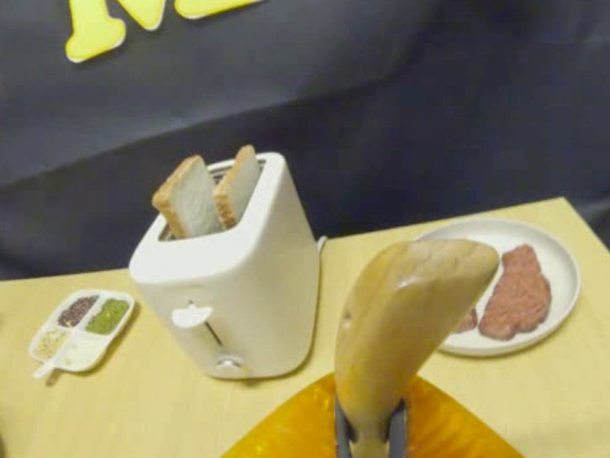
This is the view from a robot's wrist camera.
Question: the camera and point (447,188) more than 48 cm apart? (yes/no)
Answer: yes

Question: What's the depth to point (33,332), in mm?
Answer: It's about 537 mm away.

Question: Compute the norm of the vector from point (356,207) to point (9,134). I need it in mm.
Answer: 654 mm

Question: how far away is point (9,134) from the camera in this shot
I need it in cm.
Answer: It's 61.3 cm away.

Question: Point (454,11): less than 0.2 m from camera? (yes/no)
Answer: no

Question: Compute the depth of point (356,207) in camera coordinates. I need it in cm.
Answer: It's 67.9 cm away.

